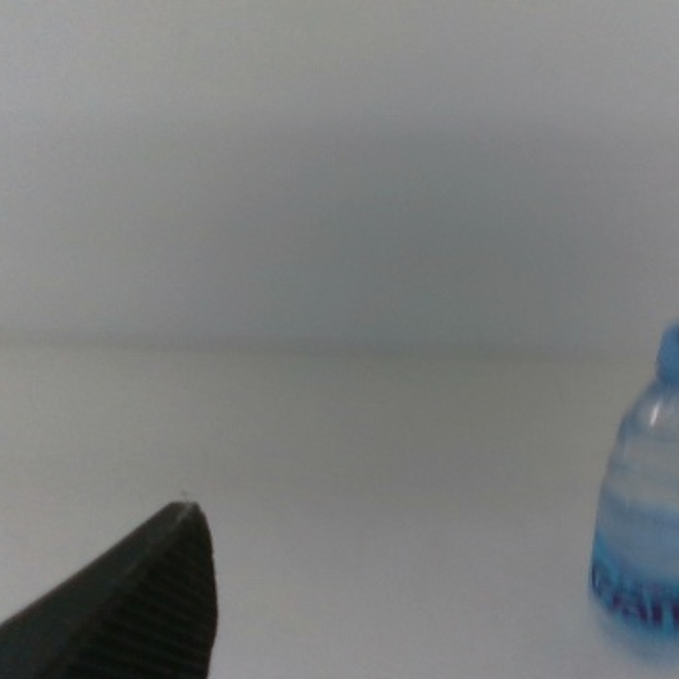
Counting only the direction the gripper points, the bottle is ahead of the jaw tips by 8.2 in.
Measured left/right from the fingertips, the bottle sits 3.8 in to the right.
